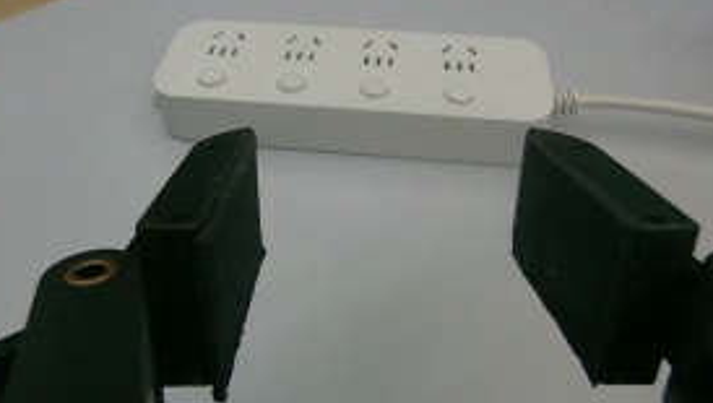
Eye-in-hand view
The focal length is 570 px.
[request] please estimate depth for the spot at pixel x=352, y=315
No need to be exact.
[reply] About 24 cm
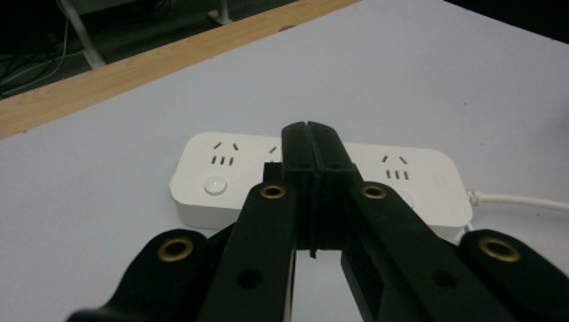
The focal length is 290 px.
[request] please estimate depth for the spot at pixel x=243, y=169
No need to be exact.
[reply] About 21 cm
